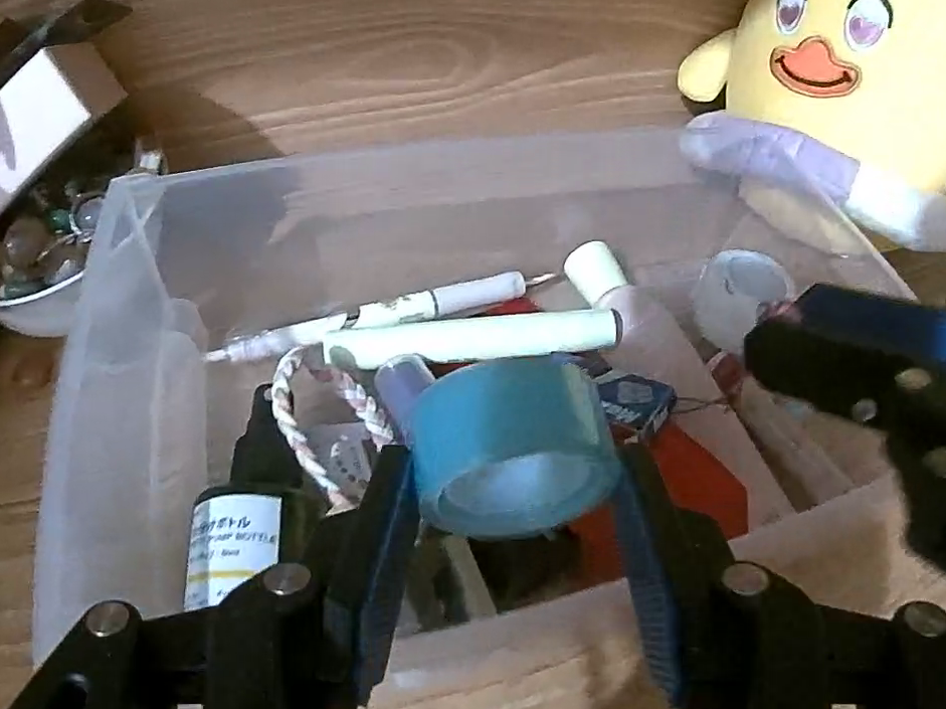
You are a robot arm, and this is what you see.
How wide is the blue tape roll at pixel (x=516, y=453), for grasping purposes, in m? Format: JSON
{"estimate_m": 0.034}
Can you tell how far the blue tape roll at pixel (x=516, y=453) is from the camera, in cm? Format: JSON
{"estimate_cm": 9.8}
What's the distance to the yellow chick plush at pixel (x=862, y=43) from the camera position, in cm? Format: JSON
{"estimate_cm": 22.4}
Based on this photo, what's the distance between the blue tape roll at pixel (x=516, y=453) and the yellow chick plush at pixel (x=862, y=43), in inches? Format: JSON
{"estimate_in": 9.5}
